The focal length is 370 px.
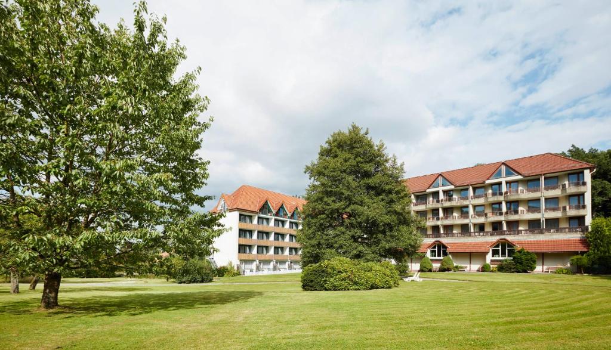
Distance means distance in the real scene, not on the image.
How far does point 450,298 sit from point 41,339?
16.0 m

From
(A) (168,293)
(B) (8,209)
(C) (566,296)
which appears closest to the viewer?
(B) (8,209)

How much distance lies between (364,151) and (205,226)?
23048mm

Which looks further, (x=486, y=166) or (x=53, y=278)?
(x=486, y=166)

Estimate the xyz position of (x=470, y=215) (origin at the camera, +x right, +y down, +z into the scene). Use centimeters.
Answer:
(2677, 658, 5938)

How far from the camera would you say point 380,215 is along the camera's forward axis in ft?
110

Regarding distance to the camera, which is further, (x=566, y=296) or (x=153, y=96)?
(x=566, y=296)

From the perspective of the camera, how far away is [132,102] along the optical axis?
511 inches

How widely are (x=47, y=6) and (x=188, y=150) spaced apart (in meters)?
6.72

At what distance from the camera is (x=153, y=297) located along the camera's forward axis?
21172 mm

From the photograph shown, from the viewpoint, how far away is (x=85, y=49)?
12789mm

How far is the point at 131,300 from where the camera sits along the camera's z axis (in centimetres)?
1928

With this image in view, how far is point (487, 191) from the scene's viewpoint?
192 ft

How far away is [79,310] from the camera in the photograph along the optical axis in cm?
1470

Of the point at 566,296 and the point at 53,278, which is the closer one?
the point at 53,278

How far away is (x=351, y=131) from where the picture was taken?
3719 cm

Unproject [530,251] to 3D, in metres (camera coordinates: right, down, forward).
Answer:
(29.09, 9.97, 47.38)

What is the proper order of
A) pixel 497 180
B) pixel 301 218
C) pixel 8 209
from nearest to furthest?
pixel 8 209 < pixel 301 218 < pixel 497 180

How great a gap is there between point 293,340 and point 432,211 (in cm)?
6066

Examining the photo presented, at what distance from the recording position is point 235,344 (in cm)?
909

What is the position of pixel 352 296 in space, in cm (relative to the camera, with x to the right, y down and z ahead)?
(253, 654, 1977)

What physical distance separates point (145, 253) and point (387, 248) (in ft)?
77.3

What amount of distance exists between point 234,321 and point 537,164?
55579 mm
